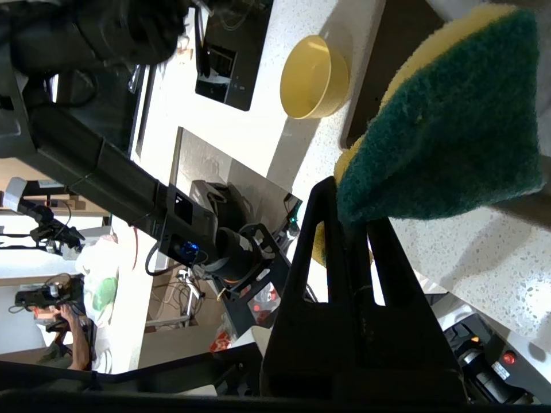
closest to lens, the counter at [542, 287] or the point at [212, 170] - The counter at [542, 287]
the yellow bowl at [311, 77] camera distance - 618 mm
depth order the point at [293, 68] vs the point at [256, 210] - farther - The point at [256, 210]
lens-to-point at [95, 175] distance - 459 mm
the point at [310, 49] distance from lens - 596 mm
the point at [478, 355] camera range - 937 mm
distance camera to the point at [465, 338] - 970 mm
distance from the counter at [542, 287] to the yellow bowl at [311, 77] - 460 mm
